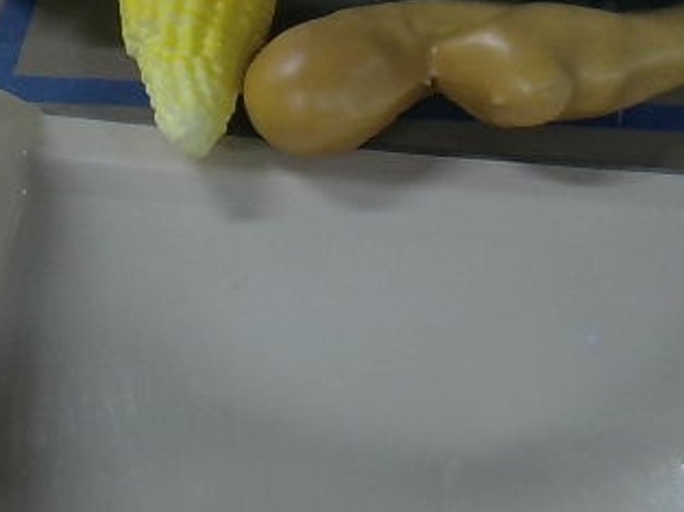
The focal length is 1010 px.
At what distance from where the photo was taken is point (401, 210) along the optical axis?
25.6 centimetres

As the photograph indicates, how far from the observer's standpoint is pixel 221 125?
24.8 cm

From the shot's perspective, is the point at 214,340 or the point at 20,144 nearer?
the point at 214,340

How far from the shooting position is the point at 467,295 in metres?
0.24

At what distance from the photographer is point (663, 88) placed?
0.26m

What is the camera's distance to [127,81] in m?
0.29

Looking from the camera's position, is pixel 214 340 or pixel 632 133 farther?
pixel 632 133

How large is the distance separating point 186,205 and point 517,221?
0.274 ft

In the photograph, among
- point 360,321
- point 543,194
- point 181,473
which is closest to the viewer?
point 181,473

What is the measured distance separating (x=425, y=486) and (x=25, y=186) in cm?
12.9

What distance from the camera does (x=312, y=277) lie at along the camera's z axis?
0.806ft

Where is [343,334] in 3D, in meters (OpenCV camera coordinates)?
(0.000, 0.018, 0.237)

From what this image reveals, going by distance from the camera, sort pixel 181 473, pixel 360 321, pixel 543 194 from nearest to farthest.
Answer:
pixel 181 473 < pixel 360 321 < pixel 543 194

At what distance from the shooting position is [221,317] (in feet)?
0.79

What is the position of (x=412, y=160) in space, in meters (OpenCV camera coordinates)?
(0.018, -0.025, 0.265)

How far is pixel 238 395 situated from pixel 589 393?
0.259 ft

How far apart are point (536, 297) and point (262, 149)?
80 mm

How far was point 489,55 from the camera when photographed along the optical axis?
240mm

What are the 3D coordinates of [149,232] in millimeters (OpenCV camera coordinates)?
(-48, -6, 253)

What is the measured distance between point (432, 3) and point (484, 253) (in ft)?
0.21

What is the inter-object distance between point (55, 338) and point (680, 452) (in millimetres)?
143

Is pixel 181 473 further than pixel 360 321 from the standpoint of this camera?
No

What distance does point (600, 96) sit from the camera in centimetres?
24.8
